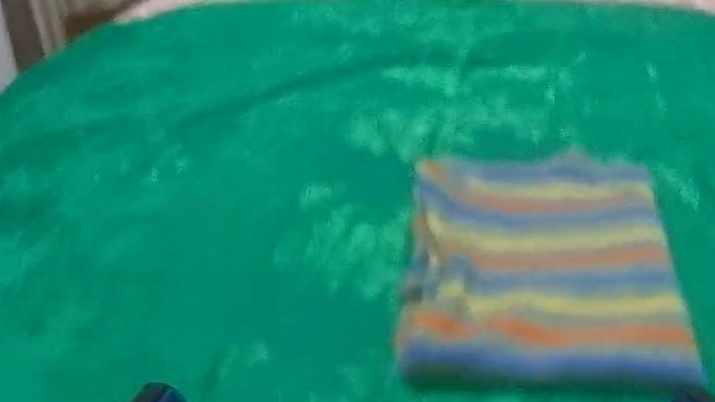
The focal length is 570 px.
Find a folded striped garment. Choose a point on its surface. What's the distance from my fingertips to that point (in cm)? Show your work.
Where the fingertips would meet: pixel (423, 380), depth ≈ 13.1 cm
Folded striped garment: pixel (547, 280), depth ≈ 40.6 cm
Ahead = object depth - fingertip depth = 40.6 - 13.1 = 27.5 cm
Right of the fingertips ≈ 8.9 cm
Down from the fingertips ≈ 0.0 cm
Straight-line distance = √(ahead² + right² + down²) = √(27.5² + 8.9² + 0.0²) = 28.9 cm
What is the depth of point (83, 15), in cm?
183.0
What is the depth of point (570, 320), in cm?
36.6
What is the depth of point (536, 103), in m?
0.667
